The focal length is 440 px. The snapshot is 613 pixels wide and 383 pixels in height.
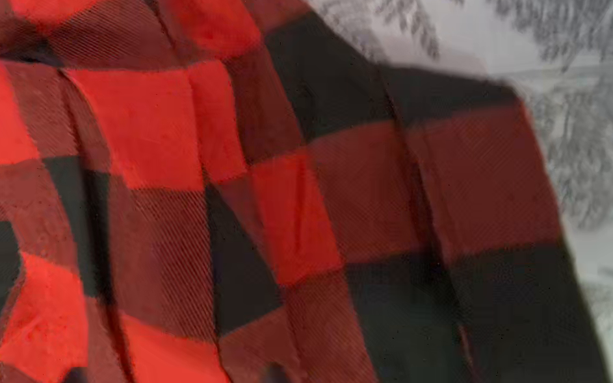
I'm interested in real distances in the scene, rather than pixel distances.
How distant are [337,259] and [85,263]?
84mm

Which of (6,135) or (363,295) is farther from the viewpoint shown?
(363,295)

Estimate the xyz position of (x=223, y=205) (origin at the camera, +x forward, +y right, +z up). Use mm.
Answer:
(139, -27, -4)

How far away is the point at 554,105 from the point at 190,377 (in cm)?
14.5

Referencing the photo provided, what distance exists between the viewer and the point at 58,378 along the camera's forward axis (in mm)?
138

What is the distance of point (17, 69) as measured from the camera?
4.38 inches

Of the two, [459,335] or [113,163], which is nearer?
[113,163]

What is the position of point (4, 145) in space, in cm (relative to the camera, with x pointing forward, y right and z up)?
(11.4, -9.1, 1.2)

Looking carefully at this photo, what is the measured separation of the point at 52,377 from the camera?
0.139 meters

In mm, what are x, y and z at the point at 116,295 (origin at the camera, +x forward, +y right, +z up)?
(127, -58, -30)

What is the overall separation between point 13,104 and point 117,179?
3.8 cm

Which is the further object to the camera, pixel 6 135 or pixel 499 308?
pixel 499 308

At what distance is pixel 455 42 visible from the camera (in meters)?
0.175

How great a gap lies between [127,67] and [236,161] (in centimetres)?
4.9

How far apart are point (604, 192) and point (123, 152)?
0.504 ft

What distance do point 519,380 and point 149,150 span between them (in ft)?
0.397

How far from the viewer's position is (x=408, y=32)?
0.572 ft

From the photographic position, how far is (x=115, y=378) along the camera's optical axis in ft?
0.431

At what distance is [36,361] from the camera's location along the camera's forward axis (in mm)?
140

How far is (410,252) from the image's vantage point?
0.530ft

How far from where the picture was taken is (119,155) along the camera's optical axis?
120 mm
